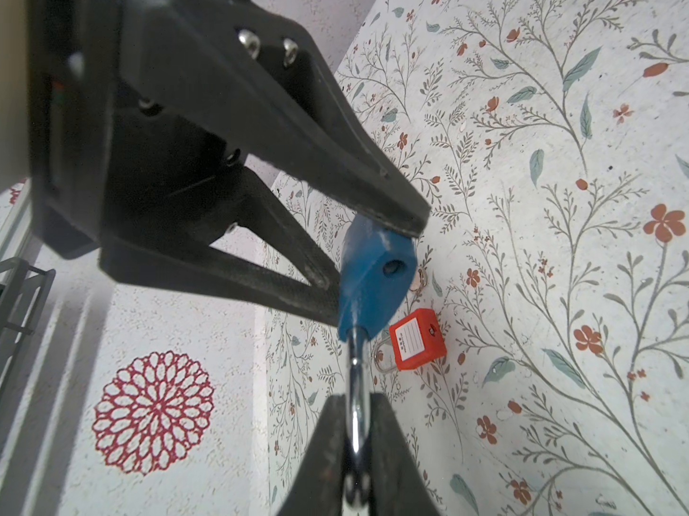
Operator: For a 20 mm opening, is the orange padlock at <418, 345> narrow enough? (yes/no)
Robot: no
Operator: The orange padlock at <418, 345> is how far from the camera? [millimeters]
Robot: 275 mm
